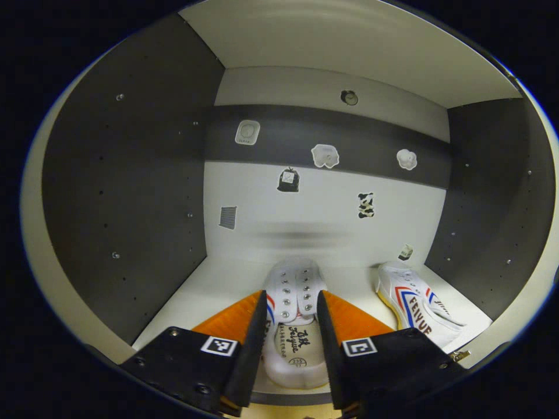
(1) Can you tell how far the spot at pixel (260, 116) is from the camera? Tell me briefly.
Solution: Somewhere near 28.1 centimetres.
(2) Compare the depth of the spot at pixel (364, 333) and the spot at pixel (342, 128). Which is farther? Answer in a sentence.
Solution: I think the spot at pixel (342, 128).
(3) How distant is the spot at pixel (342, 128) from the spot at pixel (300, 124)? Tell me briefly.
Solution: Straight line: 7.2 centimetres.
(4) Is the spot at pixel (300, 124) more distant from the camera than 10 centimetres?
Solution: yes
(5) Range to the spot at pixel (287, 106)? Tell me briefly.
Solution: 27.4 centimetres.
